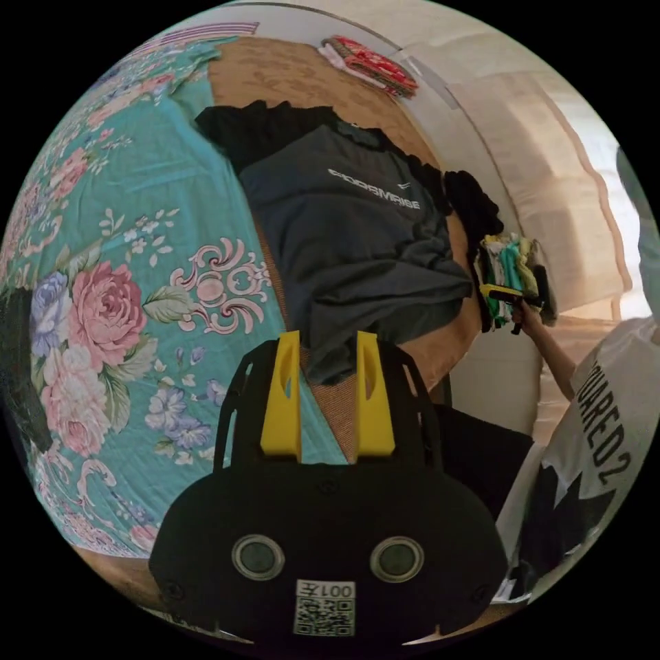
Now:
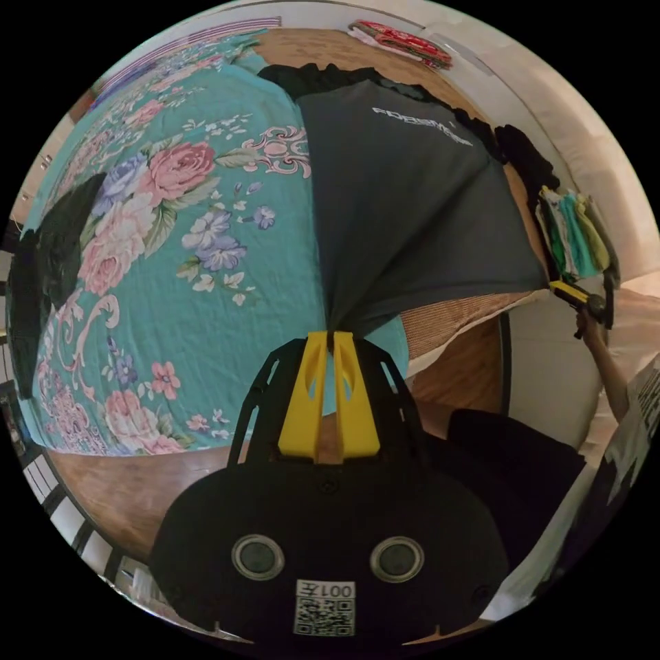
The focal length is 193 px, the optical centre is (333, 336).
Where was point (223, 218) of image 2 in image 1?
[177, 397]
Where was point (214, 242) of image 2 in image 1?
[177, 423]
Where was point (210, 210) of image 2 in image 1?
[159, 386]
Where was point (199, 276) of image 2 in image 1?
[176, 454]
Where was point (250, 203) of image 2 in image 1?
[198, 376]
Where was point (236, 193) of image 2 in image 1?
[180, 363]
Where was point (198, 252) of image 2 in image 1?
[166, 433]
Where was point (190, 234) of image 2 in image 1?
[150, 414]
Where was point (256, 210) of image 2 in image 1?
[206, 385]
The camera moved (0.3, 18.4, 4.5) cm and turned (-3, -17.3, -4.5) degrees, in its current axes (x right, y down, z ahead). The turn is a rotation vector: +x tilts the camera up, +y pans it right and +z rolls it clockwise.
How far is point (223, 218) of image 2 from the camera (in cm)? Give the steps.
In image 1: (177, 397)
Lens distortion: too large to triangulate
Depth by eye: about 17.8 cm
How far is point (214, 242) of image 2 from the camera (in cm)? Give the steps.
In image 1: (177, 423)
Lens distortion: too large to triangulate
Depth by eye: about 17.7 cm
